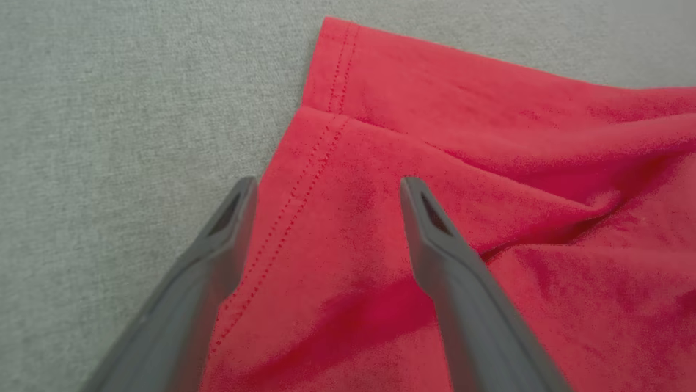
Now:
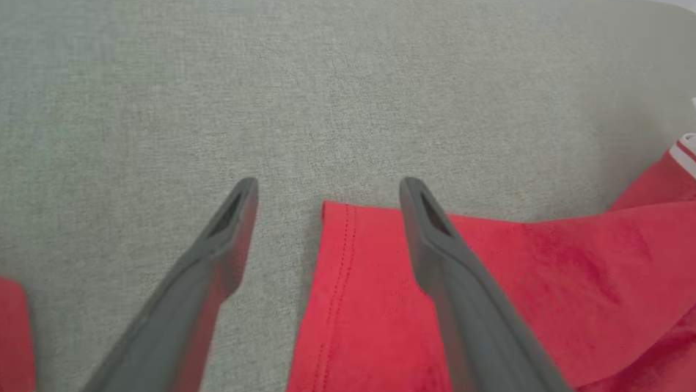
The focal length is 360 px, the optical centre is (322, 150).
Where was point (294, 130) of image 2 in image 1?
[116, 108]
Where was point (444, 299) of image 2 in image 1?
on the gripper
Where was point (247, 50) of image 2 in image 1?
[68, 11]
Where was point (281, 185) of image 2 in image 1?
[80, 190]
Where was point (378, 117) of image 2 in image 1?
[257, 80]
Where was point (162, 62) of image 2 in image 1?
out of view
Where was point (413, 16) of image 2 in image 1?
out of view
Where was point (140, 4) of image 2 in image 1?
out of view
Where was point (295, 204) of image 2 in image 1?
[98, 219]
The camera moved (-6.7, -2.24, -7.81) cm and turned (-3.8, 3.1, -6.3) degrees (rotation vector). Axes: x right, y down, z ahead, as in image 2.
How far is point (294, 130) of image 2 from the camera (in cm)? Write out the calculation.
Match in image 1: (116, 108)
Lens distortion: small
Corrected for the turn = (116, 108) rotated by (3.8, -3.1, 6.3) degrees = (94, 57)
Parallax in x = 94 - 294 = -200 px
Pixels from centre = 94 - 322 = -228 px
Depth = (focal length × move right - pixels from centre × move ahead) / parallax = (360 × (-6.7) - (-228) × (-7.81)) / (-200) = (-2412 - 1780.68) / (-200) = -4192.68 / (-200) = 21.0 cm
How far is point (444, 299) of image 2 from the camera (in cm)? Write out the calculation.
Match in image 1: it moves with the camera, so can't triangulate
Depth by eye ≈ 7.1 cm
